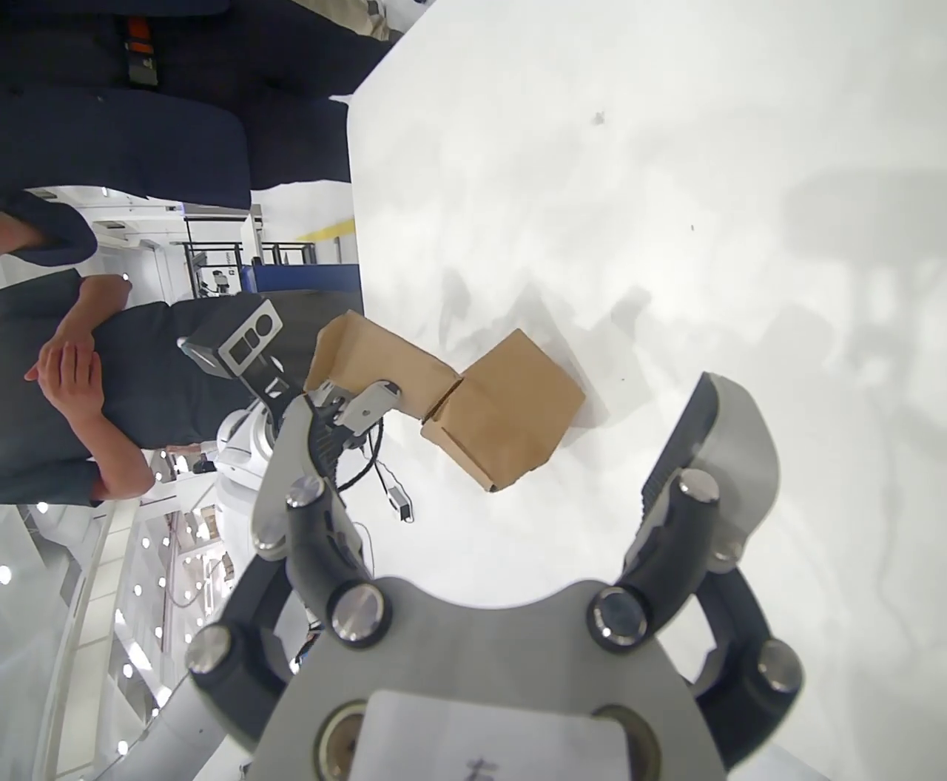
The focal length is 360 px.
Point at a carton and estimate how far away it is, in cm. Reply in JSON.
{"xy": [501, 416], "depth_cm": 25.6}
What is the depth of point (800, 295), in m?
0.178
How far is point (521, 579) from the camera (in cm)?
41.5
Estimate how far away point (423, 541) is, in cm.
63.3
